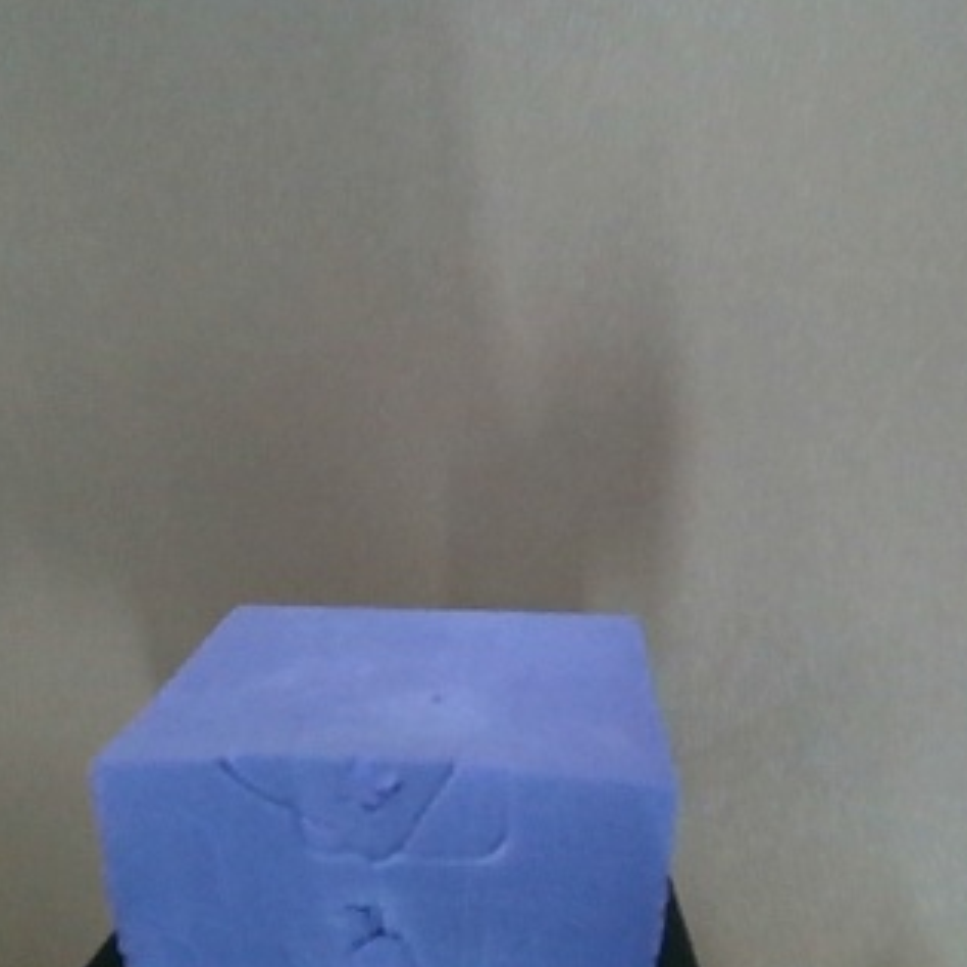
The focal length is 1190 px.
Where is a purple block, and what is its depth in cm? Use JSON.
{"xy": [390, 824], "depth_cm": 11.9}
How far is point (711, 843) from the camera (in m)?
0.21
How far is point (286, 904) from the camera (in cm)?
12.2
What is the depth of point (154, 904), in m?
0.12
